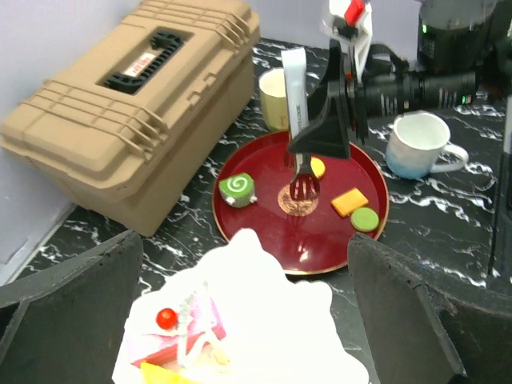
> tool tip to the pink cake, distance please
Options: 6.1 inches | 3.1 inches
6.1 inches
